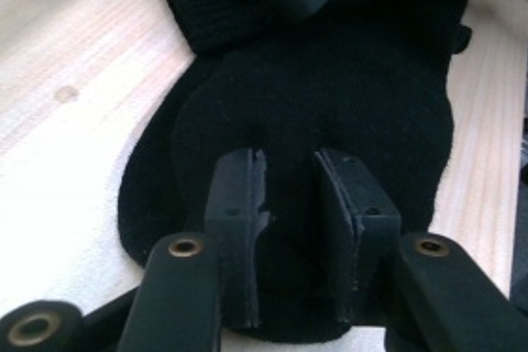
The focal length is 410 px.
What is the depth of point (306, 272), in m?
0.09
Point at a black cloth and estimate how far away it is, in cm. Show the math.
Pixel: (330, 81)
Edge pixels: (147, 128), (450, 145)
Apparent size = sqrt((450 - 147)^2 + (145 - 128)^2) = 303 px
True size ≈ 9.1 cm
Distance = focal length * true size / apparent size = 410 * 9.1 / 303 = 12.3 cm
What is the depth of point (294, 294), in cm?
8.7
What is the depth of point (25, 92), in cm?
11.2
